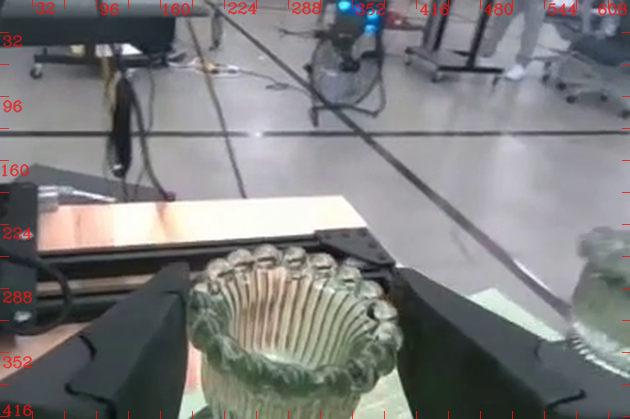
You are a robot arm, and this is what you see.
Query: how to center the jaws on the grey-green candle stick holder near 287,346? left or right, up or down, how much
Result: Left by 0.0 centimetres, down by 1.6 centimetres
